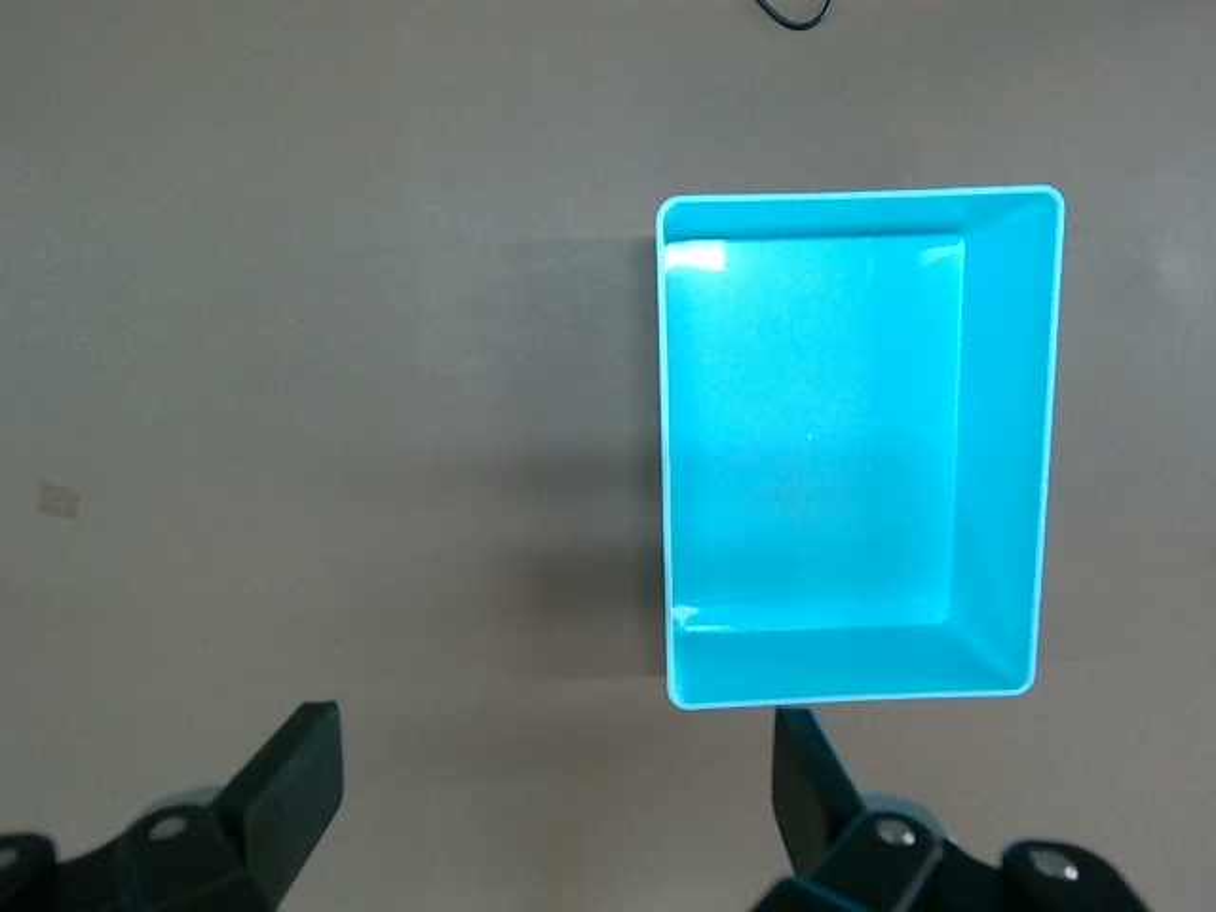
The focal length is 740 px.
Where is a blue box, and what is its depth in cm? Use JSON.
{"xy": [855, 447], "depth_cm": 55.0}
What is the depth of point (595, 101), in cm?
51.3
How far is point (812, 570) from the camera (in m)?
0.563
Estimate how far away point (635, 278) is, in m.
0.531
